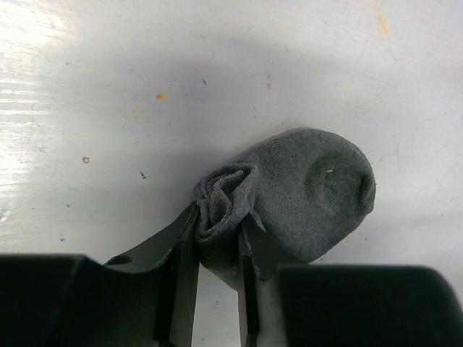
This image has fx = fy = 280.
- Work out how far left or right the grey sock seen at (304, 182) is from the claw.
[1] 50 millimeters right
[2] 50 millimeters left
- [1]
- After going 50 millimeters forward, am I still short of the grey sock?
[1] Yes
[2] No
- [2]
